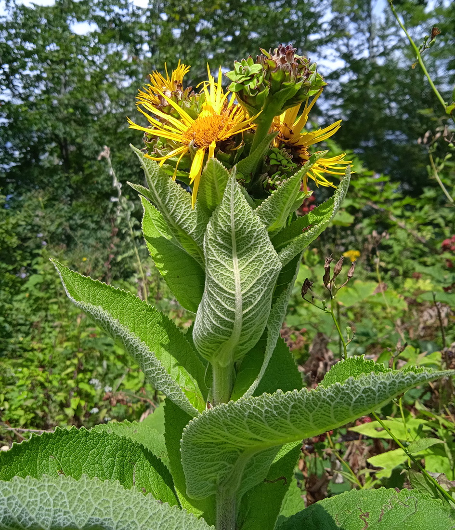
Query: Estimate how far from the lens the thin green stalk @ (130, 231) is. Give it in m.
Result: About 0.76 meters.
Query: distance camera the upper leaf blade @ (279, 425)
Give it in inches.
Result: Somewhere near 10 inches.
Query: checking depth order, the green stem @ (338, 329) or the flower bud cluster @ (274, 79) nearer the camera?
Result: The flower bud cluster is nearer.
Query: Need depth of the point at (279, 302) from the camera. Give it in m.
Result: That's 0.30 meters.
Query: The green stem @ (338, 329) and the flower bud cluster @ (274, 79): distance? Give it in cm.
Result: I'd say 22 centimeters.
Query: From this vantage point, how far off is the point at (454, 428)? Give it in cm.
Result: 50 centimeters.
